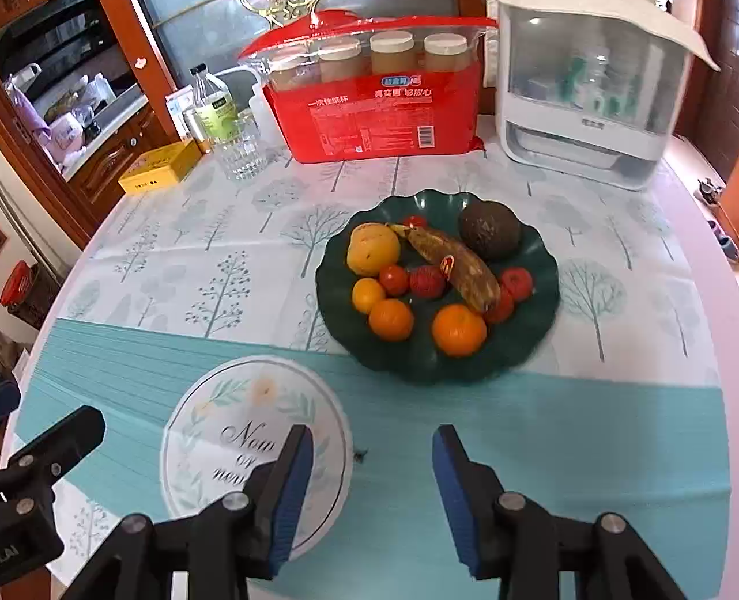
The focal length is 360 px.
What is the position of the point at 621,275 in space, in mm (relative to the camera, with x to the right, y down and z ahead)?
(290, -37, 332)

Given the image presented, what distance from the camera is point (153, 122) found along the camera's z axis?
1431mm

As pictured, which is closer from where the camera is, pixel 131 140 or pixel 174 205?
pixel 174 205

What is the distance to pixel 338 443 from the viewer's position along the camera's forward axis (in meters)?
0.282

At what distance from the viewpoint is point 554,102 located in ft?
1.183

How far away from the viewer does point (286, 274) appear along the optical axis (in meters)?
0.403

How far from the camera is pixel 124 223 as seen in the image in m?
0.573

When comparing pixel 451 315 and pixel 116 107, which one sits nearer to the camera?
pixel 451 315

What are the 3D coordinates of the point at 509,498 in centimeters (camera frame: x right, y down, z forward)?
(3.5, 4.8, 7.2)

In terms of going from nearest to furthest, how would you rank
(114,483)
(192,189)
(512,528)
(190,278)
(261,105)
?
(512,528)
(114,483)
(190,278)
(261,105)
(192,189)

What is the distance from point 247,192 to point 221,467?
16.31 inches

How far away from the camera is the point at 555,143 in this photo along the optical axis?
41.9cm

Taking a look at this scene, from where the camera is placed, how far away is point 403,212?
0.408 meters

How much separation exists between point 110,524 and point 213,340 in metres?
0.255

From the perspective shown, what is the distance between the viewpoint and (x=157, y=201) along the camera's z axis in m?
0.586

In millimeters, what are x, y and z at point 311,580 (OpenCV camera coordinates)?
(-48, 223, 214)

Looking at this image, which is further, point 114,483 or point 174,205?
point 174,205

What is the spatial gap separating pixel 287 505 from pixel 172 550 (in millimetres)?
33

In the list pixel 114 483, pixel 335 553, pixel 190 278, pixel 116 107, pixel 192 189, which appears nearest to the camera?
pixel 335 553

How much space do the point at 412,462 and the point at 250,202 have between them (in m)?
0.429

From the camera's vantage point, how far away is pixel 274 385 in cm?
32.3

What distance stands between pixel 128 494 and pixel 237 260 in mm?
316

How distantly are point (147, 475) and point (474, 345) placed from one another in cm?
35.3
